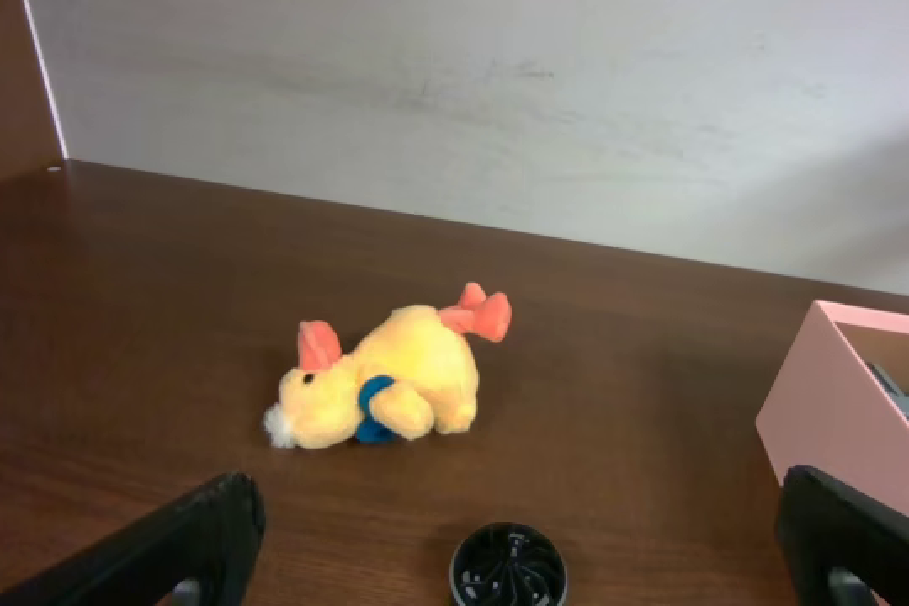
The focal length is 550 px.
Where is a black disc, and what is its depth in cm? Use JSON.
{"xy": [509, 571], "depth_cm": 23.1}
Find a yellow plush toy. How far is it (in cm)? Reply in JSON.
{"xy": [374, 394], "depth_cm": 29.2}
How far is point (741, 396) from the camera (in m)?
0.413
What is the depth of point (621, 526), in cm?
29.5
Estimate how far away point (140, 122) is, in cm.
59.8
